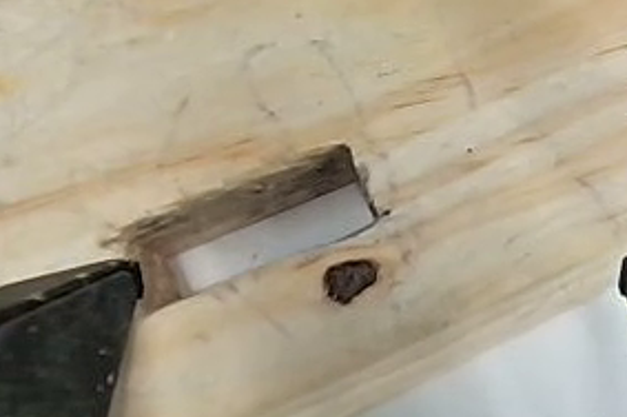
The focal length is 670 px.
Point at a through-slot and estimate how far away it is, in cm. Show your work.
Location: (253, 220)
Edges: (233, 184), (263, 265)
Apparent size = sqrt((263 - 233)^2 + (265 - 184)^2) = 86 px
Physical size ≈ 1.4 cm
Depth = focal length * physical size / apparent size = 670 * 1.4 / 86 = 10.9 cm
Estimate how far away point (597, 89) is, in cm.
12.3
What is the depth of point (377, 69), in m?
0.121
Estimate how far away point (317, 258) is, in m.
0.108
